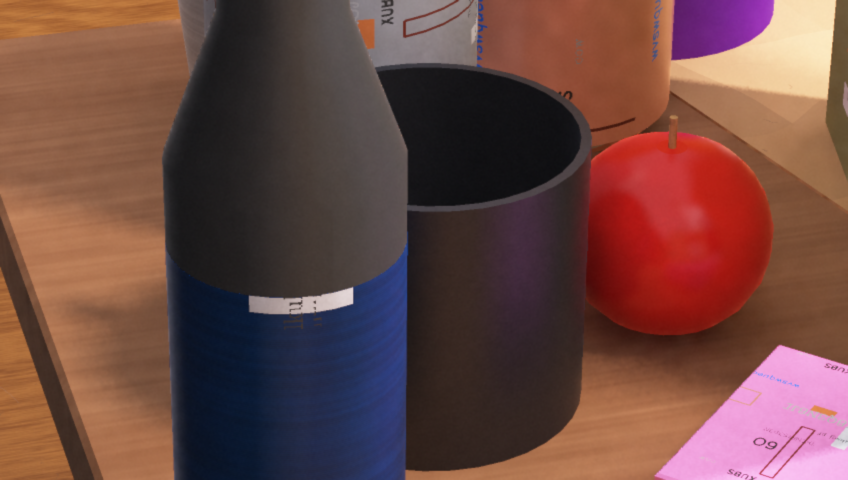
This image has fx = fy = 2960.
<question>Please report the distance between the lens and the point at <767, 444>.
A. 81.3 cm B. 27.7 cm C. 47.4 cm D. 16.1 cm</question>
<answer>A. 81.3 cm</answer>
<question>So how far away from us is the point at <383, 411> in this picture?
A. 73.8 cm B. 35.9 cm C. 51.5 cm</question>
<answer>A. 73.8 cm</answer>
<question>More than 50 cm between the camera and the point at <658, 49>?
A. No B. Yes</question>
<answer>B. Yes</answer>
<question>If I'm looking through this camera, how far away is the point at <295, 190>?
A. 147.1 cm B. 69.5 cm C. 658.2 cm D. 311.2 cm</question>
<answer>B. 69.5 cm</answer>
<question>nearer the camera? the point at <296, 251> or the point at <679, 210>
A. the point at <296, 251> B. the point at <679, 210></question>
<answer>A. the point at <296, 251></answer>
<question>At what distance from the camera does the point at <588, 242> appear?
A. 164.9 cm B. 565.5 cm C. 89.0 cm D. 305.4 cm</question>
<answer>C. 89.0 cm</answer>
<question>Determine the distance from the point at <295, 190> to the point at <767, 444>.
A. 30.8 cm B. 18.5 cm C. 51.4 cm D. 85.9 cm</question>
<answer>B. 18.5 cm</answer>
